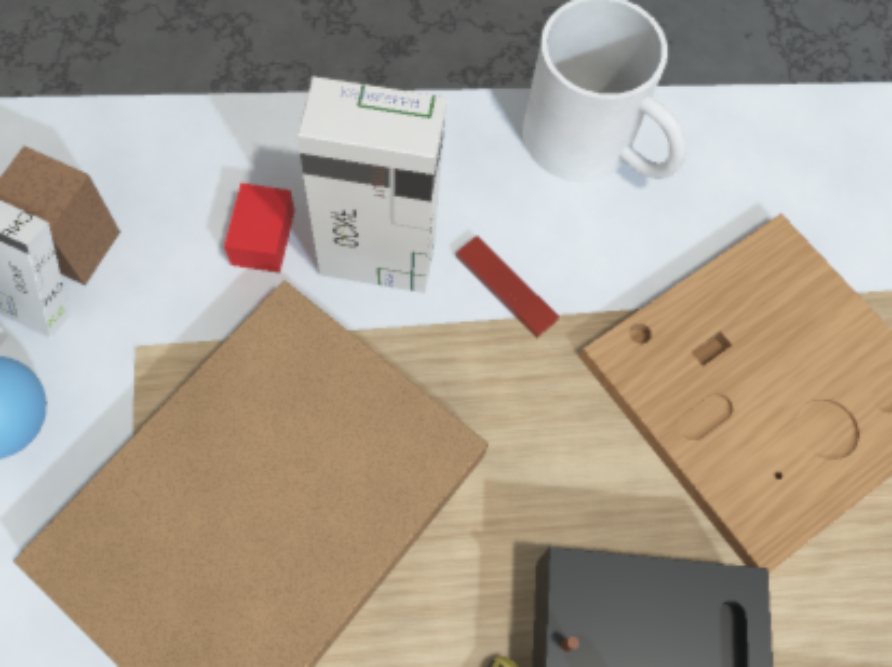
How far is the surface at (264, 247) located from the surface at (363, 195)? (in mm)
107 mm.
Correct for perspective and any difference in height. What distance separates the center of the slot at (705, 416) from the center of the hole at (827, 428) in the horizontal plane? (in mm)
68 mm.
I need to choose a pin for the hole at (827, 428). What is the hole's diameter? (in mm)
35 mm.
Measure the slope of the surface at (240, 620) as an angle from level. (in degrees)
0 deg.
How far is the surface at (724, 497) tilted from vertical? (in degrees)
89 deg.
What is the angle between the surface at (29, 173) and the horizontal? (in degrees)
0 deg.
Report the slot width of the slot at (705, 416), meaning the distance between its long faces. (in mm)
16 mm.
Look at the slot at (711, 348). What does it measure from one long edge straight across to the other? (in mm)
11 mm.
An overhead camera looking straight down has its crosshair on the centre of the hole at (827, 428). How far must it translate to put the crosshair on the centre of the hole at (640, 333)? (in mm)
114 mm.
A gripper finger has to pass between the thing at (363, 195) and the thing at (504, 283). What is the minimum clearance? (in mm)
14 mm.
